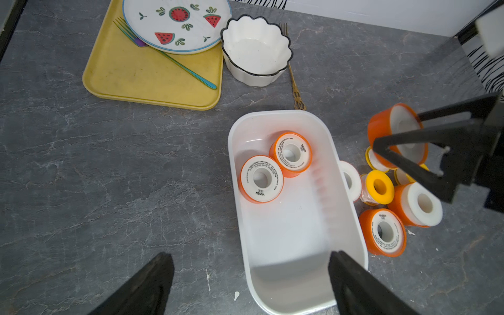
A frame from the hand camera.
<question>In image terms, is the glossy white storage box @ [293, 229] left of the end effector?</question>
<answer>no</answer>
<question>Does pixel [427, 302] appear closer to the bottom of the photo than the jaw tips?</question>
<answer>yes</answer>
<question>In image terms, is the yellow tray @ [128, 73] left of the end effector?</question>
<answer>yes</answer>
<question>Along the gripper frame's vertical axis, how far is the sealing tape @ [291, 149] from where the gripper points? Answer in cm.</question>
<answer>down 4 cm</answer>
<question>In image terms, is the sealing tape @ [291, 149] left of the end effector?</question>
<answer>no</answer>
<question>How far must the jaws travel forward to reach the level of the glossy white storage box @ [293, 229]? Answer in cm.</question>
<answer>14 cm</answer>
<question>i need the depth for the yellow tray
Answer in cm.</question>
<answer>31 cm</answer>
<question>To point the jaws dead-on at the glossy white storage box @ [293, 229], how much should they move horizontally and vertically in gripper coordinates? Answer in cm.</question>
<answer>right 7 cm; down 14 cm</answer>
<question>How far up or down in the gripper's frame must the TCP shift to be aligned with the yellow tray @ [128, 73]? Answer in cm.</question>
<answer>up 7 cm</answer>
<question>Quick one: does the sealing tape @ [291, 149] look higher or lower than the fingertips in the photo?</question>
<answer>higher</answer>
